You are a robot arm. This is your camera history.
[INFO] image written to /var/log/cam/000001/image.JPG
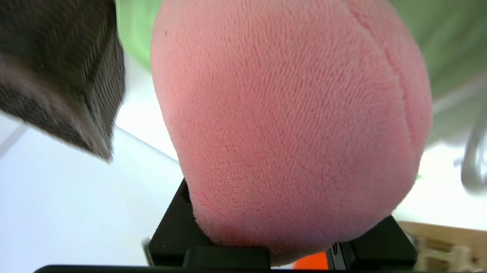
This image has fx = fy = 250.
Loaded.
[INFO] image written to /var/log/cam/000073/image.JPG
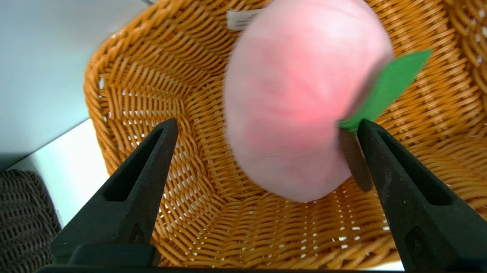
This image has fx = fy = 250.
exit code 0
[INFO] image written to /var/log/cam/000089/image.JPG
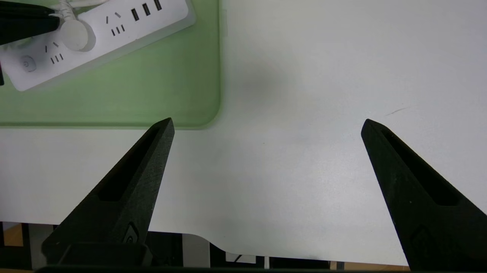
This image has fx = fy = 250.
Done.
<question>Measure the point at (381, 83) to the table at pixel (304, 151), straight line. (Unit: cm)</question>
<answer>11.5 centimeters</answer>
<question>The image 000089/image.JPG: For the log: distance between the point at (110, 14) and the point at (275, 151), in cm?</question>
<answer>23.9 centimeters</answer>
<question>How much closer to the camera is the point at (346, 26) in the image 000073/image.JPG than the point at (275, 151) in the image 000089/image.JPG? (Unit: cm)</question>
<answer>17.6 centimeters</answer>
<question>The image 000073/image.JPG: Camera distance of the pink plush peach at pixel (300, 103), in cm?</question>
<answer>13.1 centimeters</answer>
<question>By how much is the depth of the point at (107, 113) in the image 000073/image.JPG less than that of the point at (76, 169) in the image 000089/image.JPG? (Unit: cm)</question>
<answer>13.8 centimeters</answer>
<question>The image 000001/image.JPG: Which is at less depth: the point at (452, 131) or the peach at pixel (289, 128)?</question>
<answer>The peach at pixel (289, 128)</answer>
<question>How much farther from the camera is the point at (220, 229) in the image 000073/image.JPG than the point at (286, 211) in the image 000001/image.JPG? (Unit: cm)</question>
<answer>14.5 centimeters</answer>
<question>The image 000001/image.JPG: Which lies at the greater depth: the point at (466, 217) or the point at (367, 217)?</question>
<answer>The point at (466, 217)</answer>
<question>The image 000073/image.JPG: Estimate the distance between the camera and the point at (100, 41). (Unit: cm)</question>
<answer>19.5 centimeters</answer>
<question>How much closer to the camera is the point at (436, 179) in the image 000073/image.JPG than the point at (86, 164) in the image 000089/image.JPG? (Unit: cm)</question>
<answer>25.3 centimeters</answer>
